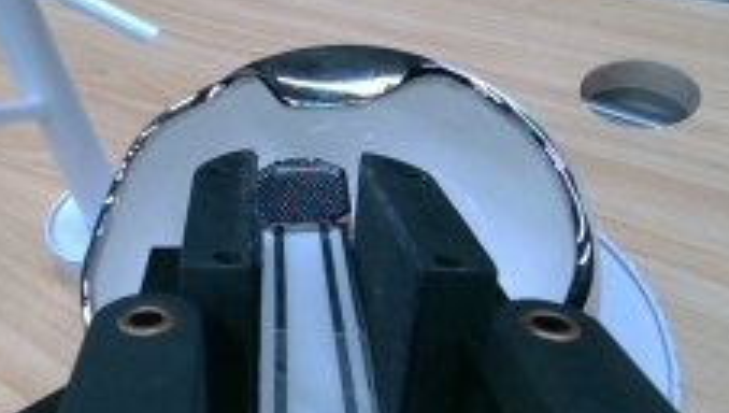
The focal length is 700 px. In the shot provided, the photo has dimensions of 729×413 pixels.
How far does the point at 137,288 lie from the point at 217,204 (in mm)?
121

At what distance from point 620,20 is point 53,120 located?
0.288 metres

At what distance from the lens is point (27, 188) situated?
1.118ft

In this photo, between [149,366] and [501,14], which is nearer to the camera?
[149,366]

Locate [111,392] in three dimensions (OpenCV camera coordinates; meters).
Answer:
(-0.022, 0.016, 0.058)

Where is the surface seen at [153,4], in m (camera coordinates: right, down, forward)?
(-0.142, -0.136, 0.453)

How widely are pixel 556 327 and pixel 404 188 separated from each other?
0.028 m

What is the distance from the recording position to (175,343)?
6.6 cm

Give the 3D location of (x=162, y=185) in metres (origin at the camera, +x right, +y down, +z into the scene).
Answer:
(-0.062, -0.006, 0.210)

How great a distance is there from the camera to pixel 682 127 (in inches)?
12.84

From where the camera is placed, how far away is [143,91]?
38.7cm

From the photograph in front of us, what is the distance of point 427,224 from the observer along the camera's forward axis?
0.087 m

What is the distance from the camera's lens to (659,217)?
0.294m

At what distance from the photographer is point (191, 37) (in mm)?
421

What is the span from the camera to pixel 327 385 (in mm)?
81

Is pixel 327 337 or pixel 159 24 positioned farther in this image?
pixel 159 24

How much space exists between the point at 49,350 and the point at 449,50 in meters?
0.248

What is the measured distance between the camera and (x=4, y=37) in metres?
0.225

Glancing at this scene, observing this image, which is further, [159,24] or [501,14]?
[159,24]

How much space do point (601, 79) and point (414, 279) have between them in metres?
0.314

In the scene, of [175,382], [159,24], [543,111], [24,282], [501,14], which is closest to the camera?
[175,382]

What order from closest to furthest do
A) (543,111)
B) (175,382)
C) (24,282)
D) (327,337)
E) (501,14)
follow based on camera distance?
(175,382) < (327,337) < (24,282) < (543,111) < (501,14)
